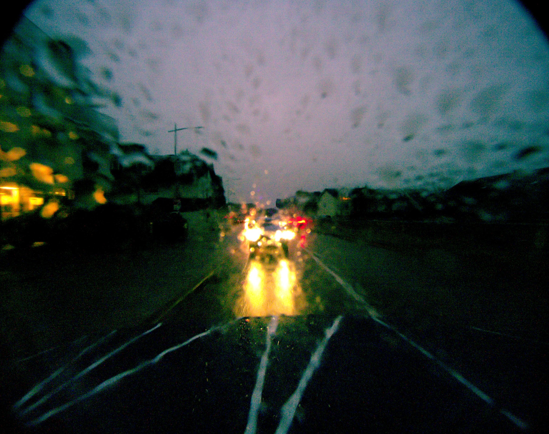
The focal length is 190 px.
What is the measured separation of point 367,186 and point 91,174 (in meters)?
47.4

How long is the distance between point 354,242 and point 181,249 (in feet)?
31.4

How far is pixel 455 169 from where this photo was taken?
18.2 m

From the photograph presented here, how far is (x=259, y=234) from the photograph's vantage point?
850 cm

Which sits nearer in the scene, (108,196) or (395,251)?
(395,251)

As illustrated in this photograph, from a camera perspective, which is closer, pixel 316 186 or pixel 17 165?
pixel 17 165

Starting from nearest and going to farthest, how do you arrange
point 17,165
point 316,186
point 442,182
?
point 17,165
point 442,182
point 316,186

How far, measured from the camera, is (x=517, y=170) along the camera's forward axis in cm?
3126

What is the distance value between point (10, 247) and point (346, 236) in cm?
1620

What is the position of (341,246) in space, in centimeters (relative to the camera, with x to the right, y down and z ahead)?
(349, 145, 1027)

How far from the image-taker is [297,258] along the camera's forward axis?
7732 millimetres

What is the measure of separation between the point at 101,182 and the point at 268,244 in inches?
523

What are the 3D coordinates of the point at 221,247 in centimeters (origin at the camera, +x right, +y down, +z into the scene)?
(-298, 158, 1057)

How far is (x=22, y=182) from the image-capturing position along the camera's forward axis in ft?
29.3

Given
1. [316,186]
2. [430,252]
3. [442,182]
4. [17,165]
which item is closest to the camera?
[430,252]

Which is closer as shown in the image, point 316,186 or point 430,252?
point 430,252

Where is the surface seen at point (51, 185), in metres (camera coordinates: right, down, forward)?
(-11.80, -1.74, 10.15)

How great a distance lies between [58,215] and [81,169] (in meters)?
6.56

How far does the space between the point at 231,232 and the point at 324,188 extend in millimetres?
41802

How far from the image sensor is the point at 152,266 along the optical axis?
251 inches

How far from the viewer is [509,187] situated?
92.0 ft

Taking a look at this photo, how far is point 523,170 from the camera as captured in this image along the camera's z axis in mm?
31194

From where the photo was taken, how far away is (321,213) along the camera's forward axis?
6044 centimetres
